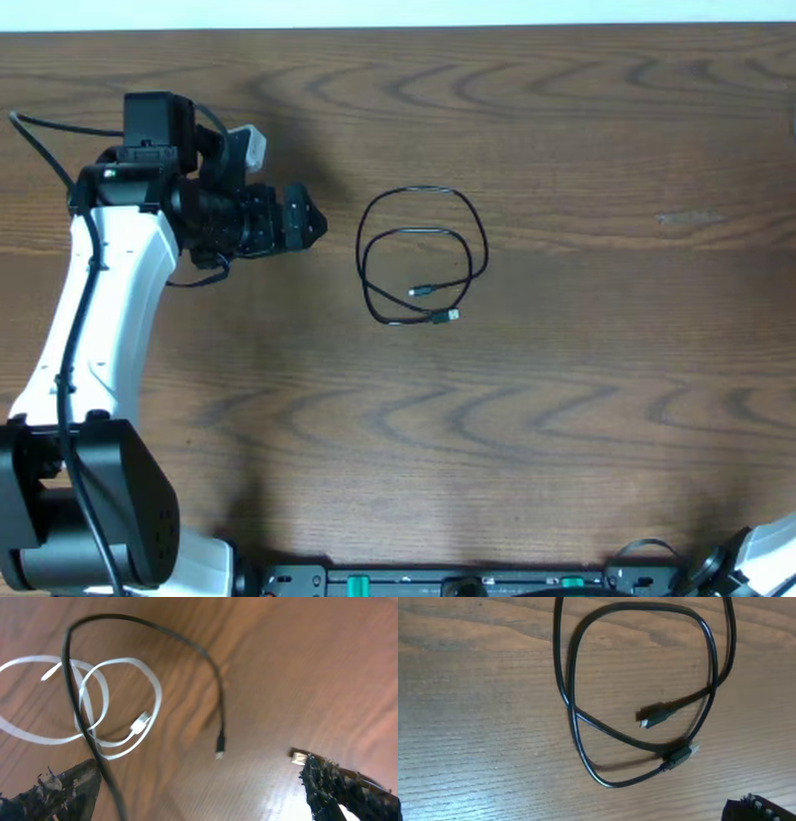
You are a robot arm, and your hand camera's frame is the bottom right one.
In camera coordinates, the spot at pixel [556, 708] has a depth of 248 mm.
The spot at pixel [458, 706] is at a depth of 214 mm.
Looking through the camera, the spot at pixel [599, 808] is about 282 mm away.
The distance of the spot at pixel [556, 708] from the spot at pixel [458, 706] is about 66 mm.
